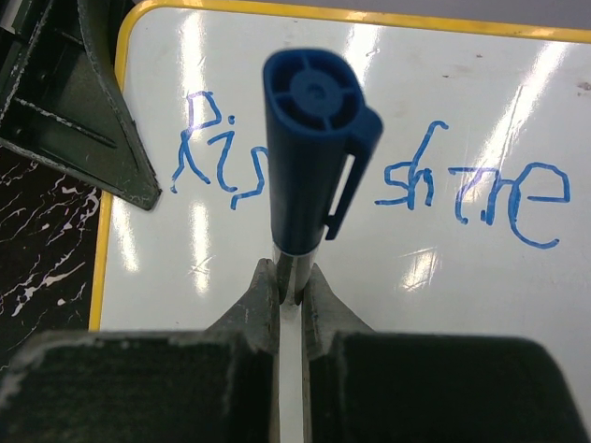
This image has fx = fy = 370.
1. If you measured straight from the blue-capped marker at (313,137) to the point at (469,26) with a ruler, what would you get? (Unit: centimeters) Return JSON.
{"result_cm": 17.8}
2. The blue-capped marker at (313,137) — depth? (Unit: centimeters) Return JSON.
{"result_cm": 4.6}
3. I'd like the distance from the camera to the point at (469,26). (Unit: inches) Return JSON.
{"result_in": 7.0}
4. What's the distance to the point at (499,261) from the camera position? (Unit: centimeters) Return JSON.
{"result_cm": 17.9}
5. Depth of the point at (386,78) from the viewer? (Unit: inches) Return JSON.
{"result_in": 7.2}
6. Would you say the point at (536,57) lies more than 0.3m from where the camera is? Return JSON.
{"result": false}
